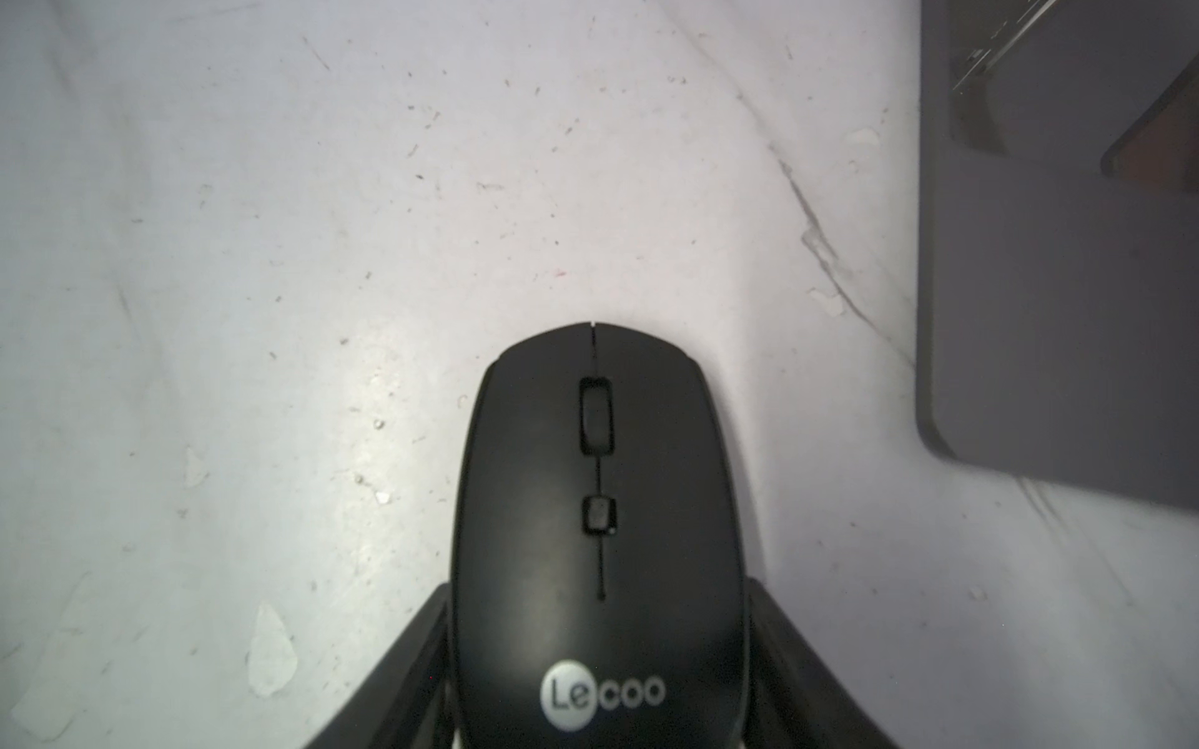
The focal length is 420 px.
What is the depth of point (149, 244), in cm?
11.8
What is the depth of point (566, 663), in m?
0.07
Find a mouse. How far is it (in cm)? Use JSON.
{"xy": [601, 610], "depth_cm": 7.5}
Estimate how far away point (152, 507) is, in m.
0.10
